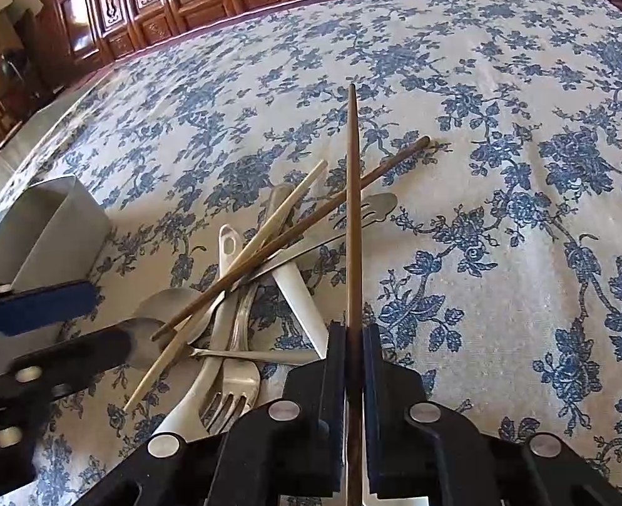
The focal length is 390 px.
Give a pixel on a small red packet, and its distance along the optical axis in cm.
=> This image doesn't seem to have a small red packet in it.
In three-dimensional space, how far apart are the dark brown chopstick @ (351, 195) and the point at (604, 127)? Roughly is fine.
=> 20 cm.
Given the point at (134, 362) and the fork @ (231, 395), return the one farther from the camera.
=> The point at (134, 362).
